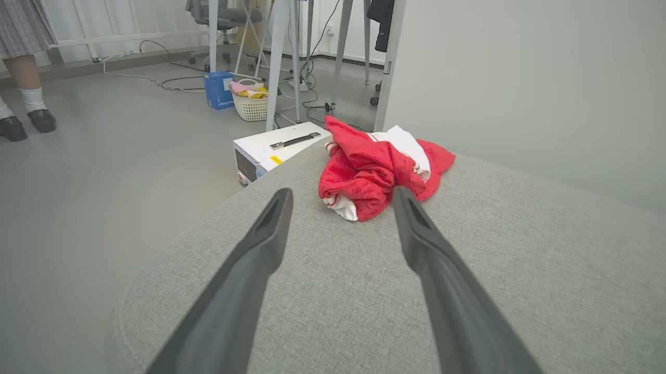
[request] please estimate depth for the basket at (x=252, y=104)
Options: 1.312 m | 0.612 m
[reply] 1.312 m
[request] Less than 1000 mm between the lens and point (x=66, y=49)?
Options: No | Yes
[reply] No
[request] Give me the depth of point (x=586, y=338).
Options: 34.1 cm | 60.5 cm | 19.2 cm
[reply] 19.2 cm
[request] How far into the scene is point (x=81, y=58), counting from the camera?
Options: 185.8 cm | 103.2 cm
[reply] 185.8 cm
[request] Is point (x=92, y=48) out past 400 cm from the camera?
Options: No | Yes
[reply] No
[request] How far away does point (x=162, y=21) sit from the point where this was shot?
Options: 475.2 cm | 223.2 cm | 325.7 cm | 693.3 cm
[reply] 223.2 cm
